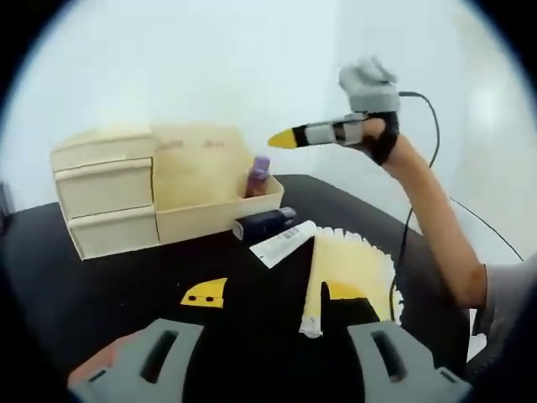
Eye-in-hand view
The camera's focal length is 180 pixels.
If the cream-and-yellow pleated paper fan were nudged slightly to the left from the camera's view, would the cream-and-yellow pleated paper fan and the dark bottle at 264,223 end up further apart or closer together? closer together
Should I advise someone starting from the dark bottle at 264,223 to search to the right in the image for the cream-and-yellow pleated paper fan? yes
